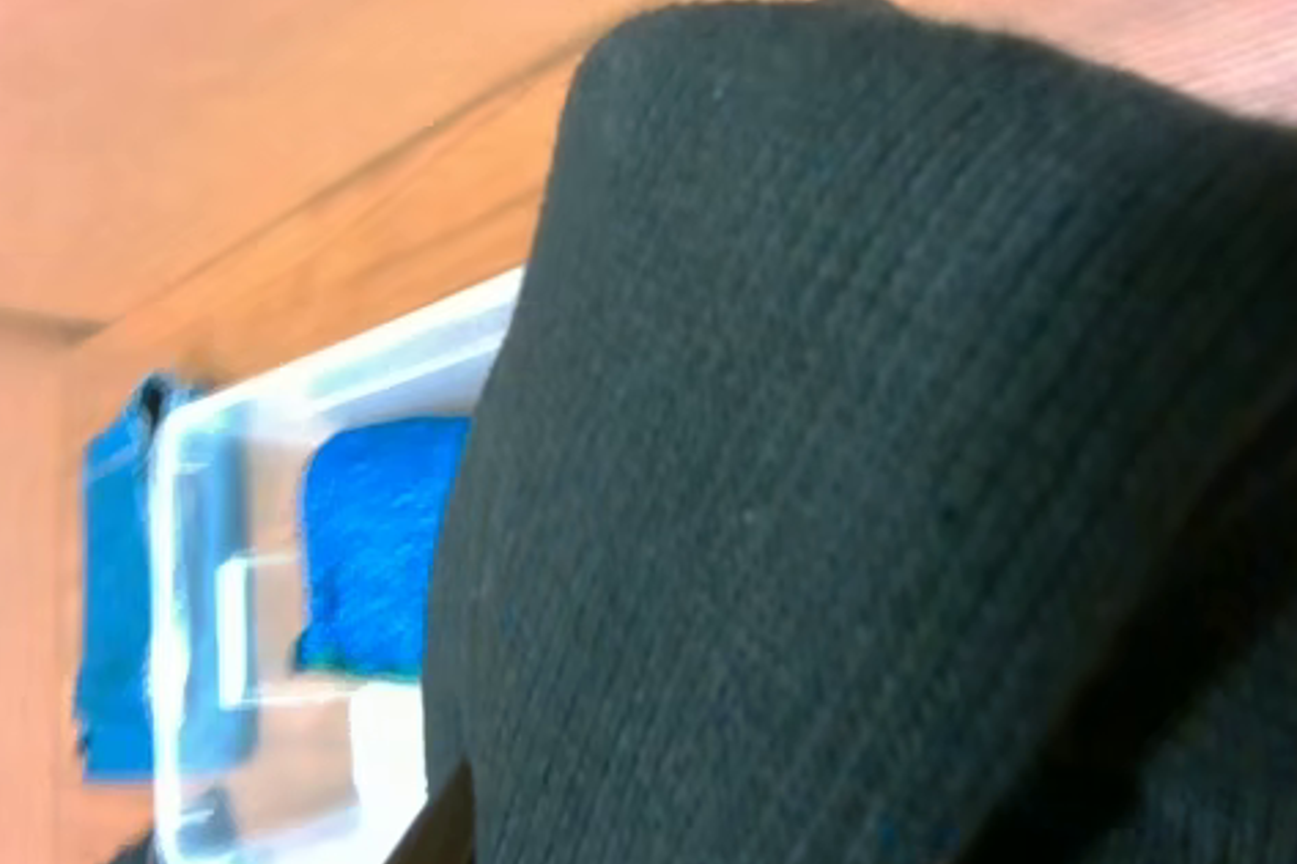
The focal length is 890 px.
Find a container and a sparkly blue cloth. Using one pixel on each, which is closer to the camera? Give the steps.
Container: pixel (289, 750), depth: about 58.5 cm
Sparkly blue cloth: pixel (379, 473), depth: about 52.6 cm
Depths: 52.6 < 58.5
Answer: sparkly blue cloth
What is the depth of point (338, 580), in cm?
53.6
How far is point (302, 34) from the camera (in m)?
0.528
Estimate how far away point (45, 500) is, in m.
1.000
